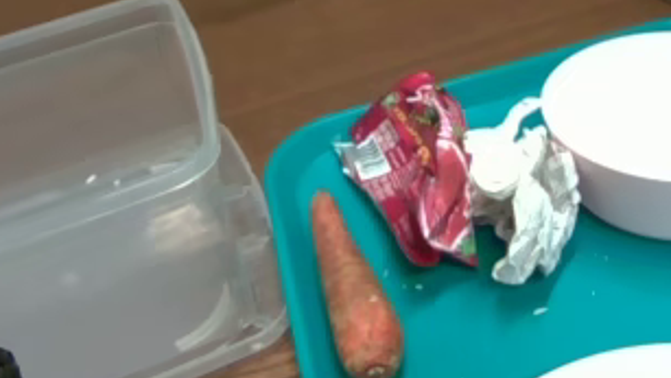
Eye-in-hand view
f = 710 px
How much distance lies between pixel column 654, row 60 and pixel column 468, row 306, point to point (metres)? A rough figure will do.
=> 0.16 m
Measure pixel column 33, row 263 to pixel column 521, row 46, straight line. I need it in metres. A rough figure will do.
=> 0.34 m
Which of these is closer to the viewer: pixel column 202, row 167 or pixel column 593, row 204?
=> pixel column 202, row 167
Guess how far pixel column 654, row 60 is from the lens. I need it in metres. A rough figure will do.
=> 0.35 m
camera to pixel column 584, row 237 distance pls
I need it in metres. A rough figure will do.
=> 0.32 m
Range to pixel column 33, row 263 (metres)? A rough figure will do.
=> 0.25 m
